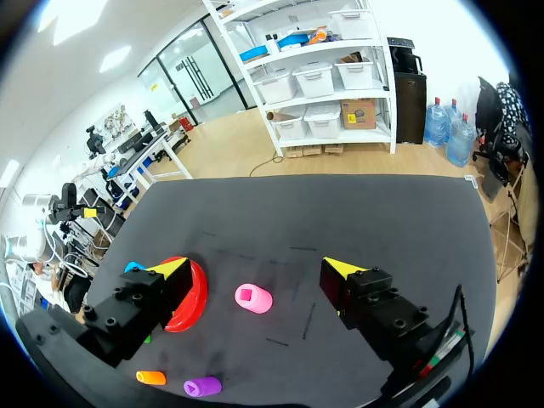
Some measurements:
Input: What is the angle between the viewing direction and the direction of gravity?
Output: ~45°.
